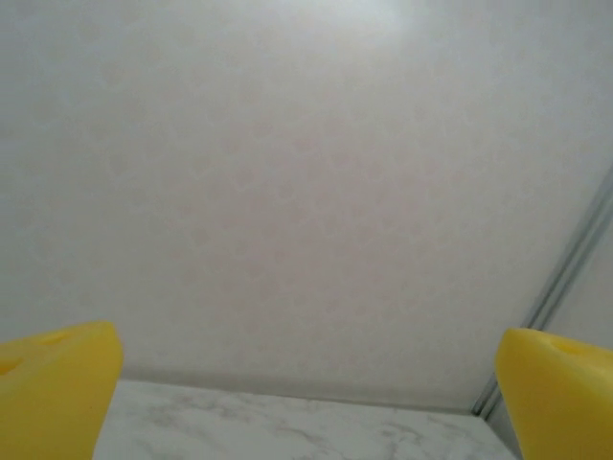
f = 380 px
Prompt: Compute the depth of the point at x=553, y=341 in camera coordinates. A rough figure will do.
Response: Around 0.08 m.

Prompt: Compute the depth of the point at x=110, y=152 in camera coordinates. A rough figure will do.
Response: Around 0.48 m.

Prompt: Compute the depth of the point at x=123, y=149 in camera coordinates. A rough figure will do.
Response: Around 0.48 m.

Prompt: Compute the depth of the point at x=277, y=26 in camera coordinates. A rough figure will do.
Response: Around 0.48 m.

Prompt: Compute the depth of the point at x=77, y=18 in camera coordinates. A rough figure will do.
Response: Around 0.42 m.

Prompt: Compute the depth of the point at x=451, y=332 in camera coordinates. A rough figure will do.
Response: Around 0.79 m.

